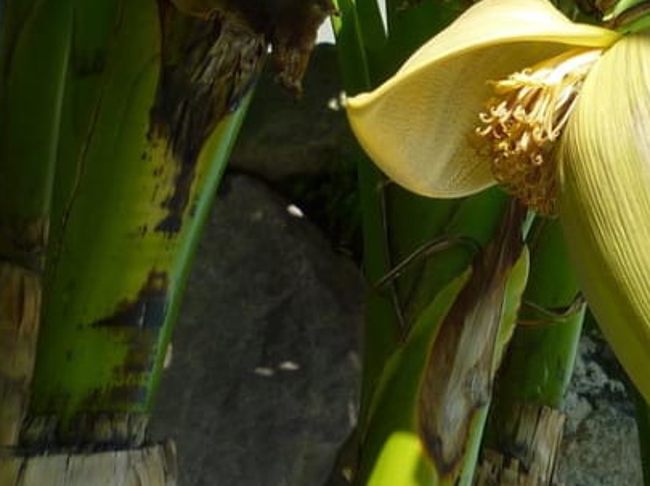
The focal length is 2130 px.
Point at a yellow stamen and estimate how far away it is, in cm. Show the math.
Location: (532, 125)
Edges: (509, 193), (564, 53)
Size in pixels = √((564 − 509)² + (193 − 53)²) = 150 px
Real size ≈ 7.8 cm
Depth = focal length × real size / size in pixels = 2130 × 7.8 / 150 = 110.8 cm
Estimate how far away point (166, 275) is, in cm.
147.0
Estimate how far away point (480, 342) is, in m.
1.498
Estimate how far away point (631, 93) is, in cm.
106.8
